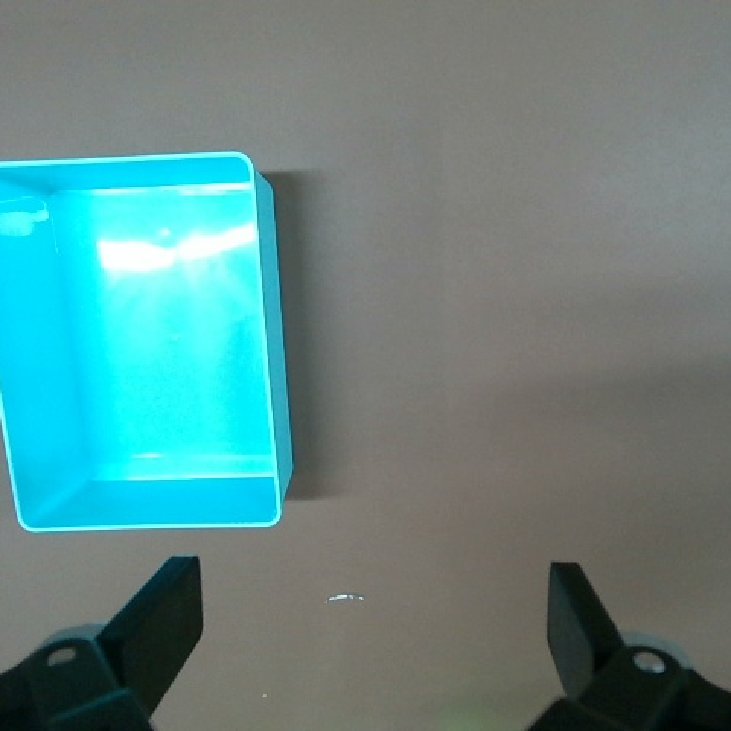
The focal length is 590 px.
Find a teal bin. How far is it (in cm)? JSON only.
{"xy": [128, 277], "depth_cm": 59.0}
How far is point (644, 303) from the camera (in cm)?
59.2
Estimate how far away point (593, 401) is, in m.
0.610
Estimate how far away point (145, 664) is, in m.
0.121
